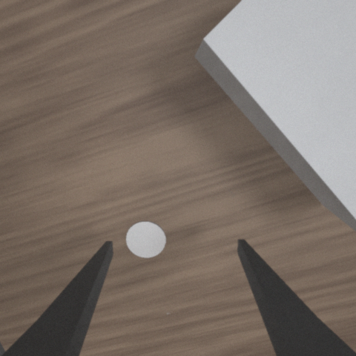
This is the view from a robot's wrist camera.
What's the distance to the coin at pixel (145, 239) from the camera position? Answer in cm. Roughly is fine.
19 centimetres
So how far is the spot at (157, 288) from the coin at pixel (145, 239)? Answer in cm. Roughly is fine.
4 centimetres
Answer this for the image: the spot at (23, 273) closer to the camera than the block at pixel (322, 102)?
no
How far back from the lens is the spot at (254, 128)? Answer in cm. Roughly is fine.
17 centimetres
